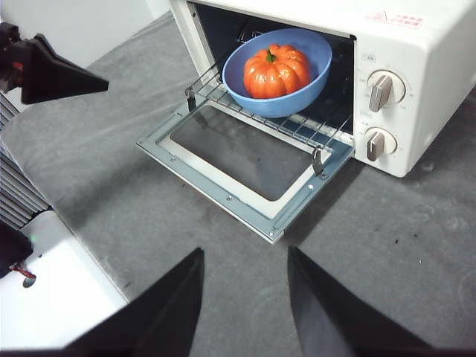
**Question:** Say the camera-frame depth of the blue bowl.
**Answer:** Approximately 0.409 meters

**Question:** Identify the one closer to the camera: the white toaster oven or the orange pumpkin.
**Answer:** The white toaster oven

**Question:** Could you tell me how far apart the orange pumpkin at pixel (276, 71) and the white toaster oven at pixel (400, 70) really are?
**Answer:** Approximately 0.145 meters

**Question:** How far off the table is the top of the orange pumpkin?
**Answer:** Approximately 0.143 meters

